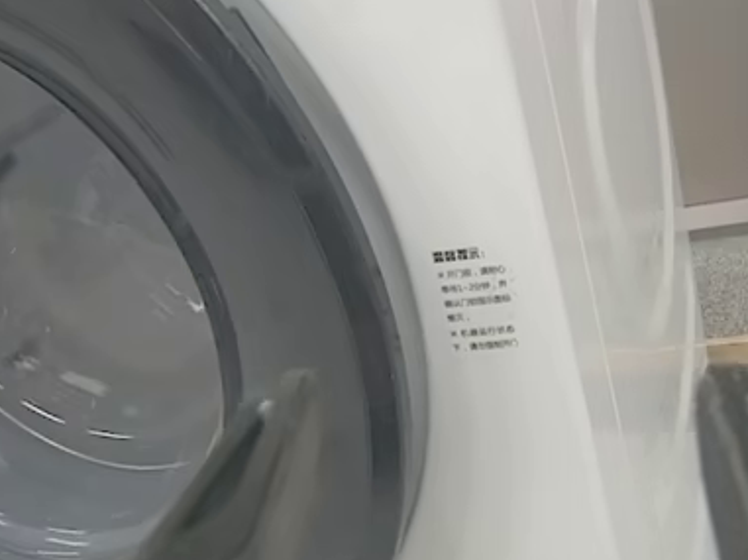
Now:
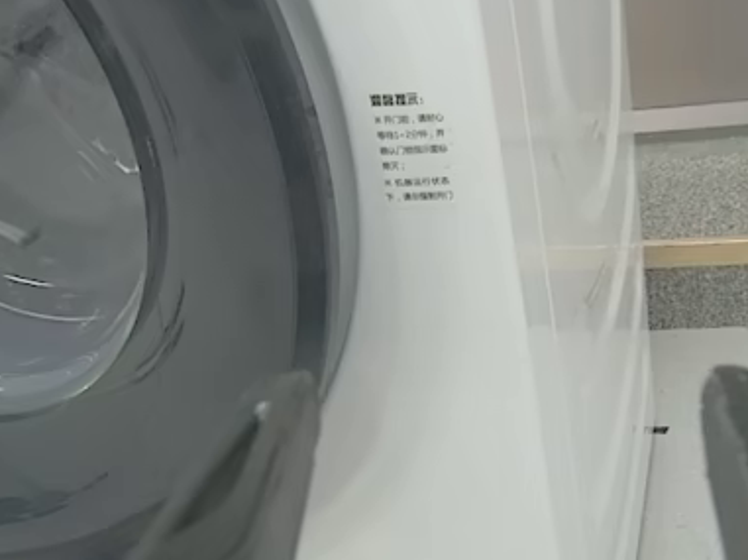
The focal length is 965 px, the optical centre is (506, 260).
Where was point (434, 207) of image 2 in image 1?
[500, 354]
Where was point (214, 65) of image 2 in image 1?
[279, 233]
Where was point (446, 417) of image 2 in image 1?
[522, 557]
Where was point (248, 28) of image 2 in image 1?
[309, 197]
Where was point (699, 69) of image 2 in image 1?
out of view
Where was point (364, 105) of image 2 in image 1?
[424, 254]
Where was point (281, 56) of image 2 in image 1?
[342, 220]
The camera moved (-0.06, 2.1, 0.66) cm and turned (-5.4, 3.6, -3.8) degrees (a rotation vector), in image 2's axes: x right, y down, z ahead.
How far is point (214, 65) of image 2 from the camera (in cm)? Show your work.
Match in image 1: (279, 233)
Lens distortion: small
Without the rotation = (279, 233) rotated by (5.4, -3.6, 3.8) degrees = (217, 123)
Shift in y = 123 - 65 = 58 px
Pixels from centre = 123 - 260 = -137 px
Depth = (focal length * move down - pixels from centre * move ahead) / shift = (965 * 2.1 - (-137) * 0.66) / 58 = (2026.5 - (-90.42)) / 58 = 2116.92 / 58 = 36.5 cm
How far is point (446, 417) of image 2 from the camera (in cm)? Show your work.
Match in image 1: (522, 557)
Lens distortion: small
Without the rotation = (522, 557) rotated by (5.4, -3.6, 3.8) degrees = (445, 459)
Shift in y = 459 - 417 = 42 px
Pixels from centre = 459 - 260 = 199 px
Depth = (focal length * move down - pixels from centre * move ahead) / shift = (965 * 2.1 - 199 * 0.66) / 42 = (2026.5 - 131.34) / 42 = 1895.16 / 42 = 45.1 cm
